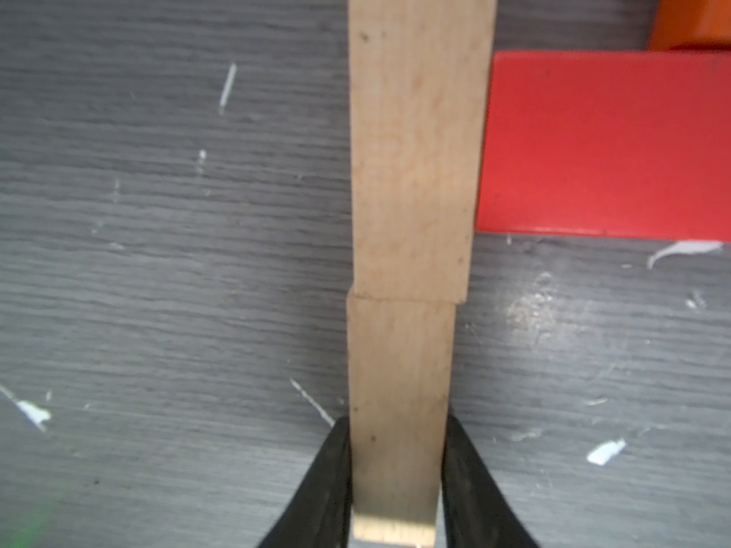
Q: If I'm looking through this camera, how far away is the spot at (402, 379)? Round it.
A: About 3 inches.
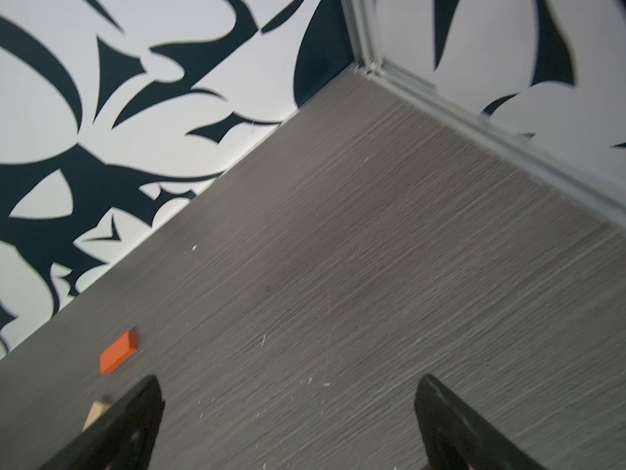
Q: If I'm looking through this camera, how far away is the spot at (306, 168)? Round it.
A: About 17 inches.
